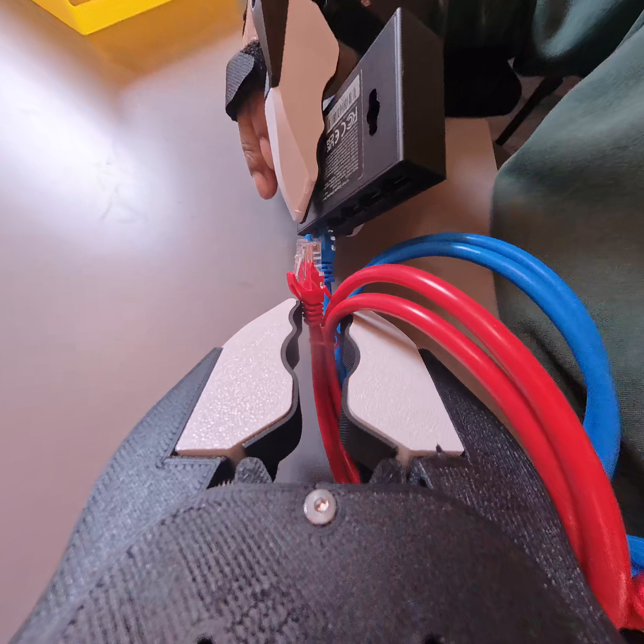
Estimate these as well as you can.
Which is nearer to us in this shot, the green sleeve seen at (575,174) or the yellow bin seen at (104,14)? The green sleeve
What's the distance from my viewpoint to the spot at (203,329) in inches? 6.4 in
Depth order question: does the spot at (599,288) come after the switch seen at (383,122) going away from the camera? Yes
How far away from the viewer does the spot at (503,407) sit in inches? 2.6 in
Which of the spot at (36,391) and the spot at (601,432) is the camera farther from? The spot at (36,391)
